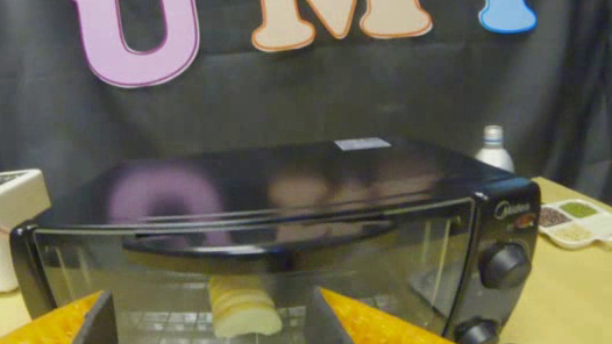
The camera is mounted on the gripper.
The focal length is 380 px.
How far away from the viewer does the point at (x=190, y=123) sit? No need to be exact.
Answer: Around 71 cm.
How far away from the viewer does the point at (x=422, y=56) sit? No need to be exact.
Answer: Around 68 cm.
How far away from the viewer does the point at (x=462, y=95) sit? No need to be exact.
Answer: Around 71 cm.
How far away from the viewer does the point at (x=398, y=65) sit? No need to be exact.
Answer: Around 68 cm.
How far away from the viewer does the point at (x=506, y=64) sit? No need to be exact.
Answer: Around 69 cm.
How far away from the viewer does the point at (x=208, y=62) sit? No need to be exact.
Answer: Around 67 cm.
